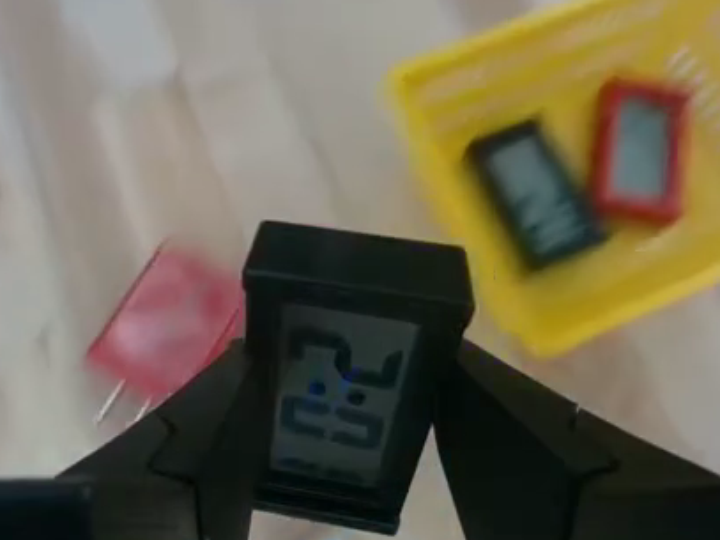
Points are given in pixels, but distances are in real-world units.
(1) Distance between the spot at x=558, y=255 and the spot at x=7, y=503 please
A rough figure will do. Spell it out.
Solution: Twenty-three centimetres
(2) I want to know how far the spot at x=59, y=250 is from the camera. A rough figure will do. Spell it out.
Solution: Twenty-four centimetres
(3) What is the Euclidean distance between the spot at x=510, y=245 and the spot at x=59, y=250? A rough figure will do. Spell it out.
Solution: Twenty centimetres
